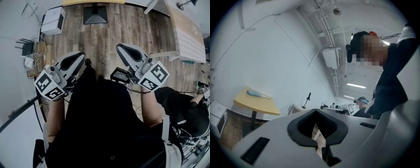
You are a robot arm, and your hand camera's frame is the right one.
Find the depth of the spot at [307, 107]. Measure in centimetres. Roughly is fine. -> The depth is 197 centimetres.
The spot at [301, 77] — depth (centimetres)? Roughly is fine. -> 146 centimetres or so.
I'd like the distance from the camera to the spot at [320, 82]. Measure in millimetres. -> Roughly 2404 millimetres from the viewpoint.
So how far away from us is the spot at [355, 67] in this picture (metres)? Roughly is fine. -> Its depth is about 2.27 metres.
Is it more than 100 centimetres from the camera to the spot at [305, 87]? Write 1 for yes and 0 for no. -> 1
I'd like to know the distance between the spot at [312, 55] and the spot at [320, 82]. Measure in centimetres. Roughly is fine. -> Estimated: 127 centimetres.
